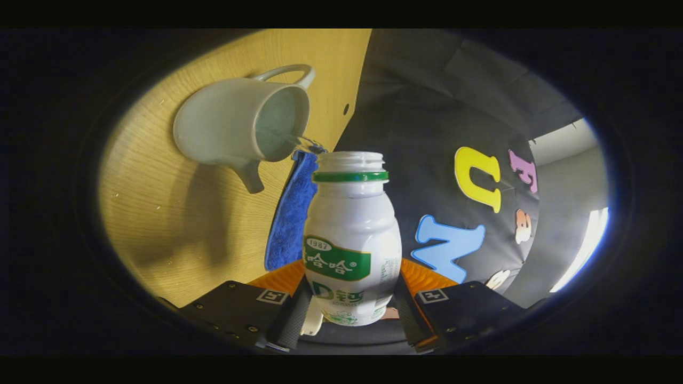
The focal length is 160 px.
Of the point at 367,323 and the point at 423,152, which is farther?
the point at 423,152

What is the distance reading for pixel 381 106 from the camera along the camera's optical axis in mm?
514

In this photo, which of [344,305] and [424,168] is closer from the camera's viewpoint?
[344,305]

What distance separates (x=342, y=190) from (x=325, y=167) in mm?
16

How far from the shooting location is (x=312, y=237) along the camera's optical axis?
86 millimetres

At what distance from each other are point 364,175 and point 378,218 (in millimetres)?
27

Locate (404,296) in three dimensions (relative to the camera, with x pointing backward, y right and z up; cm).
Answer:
(-8.3, 4.1, -6.9)

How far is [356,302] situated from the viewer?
0.293 ft

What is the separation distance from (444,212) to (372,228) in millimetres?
562

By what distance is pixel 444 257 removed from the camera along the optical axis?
51.1cm

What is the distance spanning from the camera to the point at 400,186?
51.4 cm

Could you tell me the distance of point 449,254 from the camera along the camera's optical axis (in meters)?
0.509

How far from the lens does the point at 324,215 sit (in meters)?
0.084

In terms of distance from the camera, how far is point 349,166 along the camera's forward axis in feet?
0.262

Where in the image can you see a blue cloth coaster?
(291, 213)

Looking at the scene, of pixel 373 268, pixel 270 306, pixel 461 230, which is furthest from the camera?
pixel 461 230

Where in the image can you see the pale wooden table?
(171, 224)

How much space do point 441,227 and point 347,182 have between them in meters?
0.571

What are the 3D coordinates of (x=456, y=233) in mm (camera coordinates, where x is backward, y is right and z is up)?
(-503, 454, -128)
